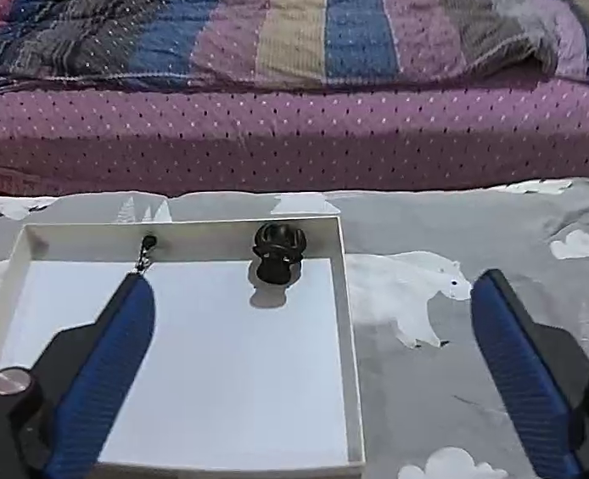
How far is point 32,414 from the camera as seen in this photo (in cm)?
7.8

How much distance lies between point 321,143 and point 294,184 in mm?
127

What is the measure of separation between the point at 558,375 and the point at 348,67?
3.575 ft

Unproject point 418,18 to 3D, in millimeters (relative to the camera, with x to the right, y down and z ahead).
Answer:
(314, -545, 1196)

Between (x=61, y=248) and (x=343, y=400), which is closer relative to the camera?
(x=343, y=400)

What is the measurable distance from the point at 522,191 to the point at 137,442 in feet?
1.501

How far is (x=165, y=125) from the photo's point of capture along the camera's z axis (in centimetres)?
112.2

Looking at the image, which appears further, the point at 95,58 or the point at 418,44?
the point at 95,58

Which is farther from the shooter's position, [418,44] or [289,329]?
[418,44]

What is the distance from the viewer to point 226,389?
41.9cm

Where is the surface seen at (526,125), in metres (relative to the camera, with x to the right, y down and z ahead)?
(0.504, -0.232, 1.035)

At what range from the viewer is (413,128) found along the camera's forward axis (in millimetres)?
1057

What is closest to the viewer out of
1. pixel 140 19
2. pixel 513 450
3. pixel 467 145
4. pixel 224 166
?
pixel 513 450

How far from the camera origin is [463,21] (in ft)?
3.771

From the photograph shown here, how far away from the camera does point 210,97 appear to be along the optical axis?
113.3 centimetres

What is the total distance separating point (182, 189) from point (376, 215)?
2.579 feet

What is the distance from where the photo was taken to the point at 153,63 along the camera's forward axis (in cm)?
116.3

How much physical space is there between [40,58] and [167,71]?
0.412m

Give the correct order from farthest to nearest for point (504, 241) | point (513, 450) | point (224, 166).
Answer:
point (224, 166)
point (504, 241)
point (513, 450)

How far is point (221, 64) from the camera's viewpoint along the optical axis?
1.139 meters

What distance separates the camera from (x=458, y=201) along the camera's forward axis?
53.4cm

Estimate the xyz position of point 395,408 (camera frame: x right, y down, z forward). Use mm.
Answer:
(79, 138, 399)

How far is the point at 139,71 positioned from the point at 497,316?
1.194 metres
